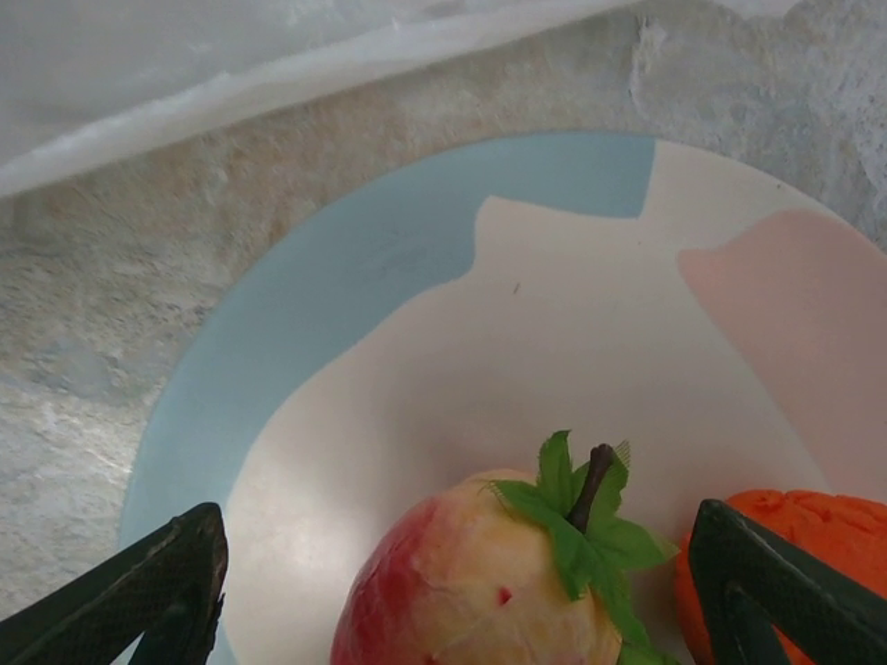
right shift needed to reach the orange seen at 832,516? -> Yes.
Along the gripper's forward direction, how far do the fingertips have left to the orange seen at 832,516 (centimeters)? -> 2.2
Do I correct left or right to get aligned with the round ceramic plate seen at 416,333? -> left
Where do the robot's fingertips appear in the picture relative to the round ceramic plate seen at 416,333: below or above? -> Below.
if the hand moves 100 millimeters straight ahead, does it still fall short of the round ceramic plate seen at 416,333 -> No.
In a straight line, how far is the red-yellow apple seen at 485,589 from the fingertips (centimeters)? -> 1.1
